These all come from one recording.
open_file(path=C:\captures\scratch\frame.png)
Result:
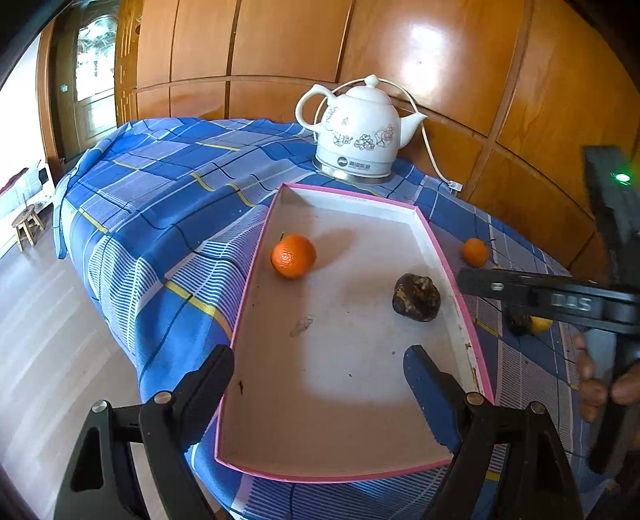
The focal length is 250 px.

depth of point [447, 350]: 19.4 cm
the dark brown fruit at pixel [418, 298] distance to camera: 20.1 cm
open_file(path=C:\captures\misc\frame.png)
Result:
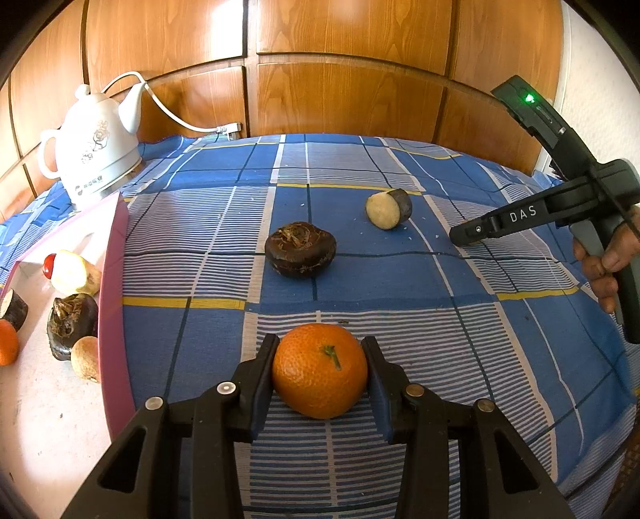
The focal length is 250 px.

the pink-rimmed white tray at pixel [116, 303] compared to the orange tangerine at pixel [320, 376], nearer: the orange tangerine
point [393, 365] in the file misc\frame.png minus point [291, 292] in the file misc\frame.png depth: -6.0 cm
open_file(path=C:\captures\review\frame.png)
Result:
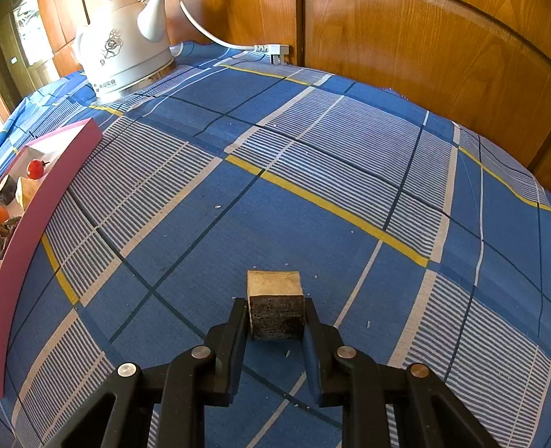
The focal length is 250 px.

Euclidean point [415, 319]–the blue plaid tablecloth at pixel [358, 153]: 13.7 cm
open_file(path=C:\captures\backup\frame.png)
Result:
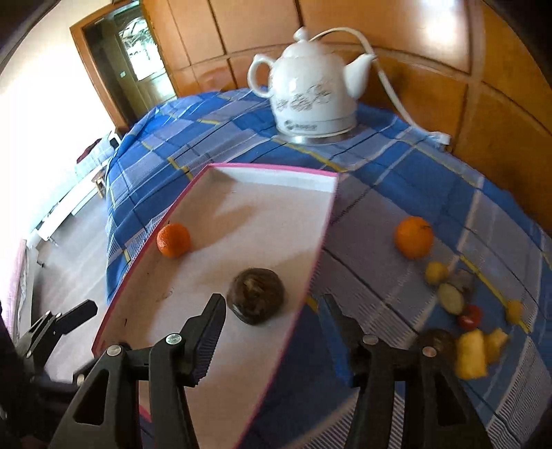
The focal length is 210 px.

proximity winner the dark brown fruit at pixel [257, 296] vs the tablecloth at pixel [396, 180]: the dark brown fruit
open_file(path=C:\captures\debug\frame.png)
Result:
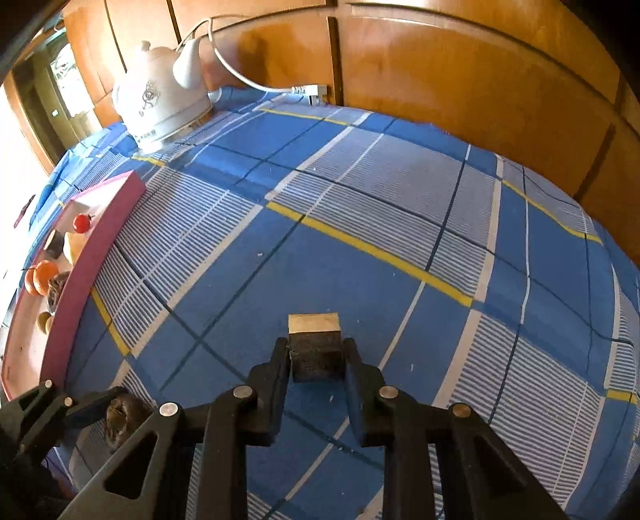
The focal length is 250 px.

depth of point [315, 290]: 14.8 cm
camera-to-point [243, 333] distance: 13.7 cm
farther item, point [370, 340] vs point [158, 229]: point [158, 229]
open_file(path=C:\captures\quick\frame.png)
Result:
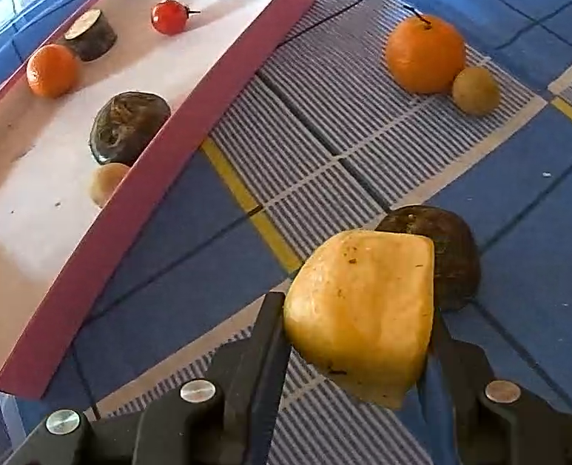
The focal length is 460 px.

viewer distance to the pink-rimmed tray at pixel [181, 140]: 22.1 cm
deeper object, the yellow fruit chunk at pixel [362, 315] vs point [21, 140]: point [21, 140]
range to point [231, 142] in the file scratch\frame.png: 48.4 cm
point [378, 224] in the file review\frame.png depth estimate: 15.2 cm
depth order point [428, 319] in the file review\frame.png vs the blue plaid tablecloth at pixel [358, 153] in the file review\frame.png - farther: the blue plaid tablecloth at pixel [358, 153] in the file review\frame.png
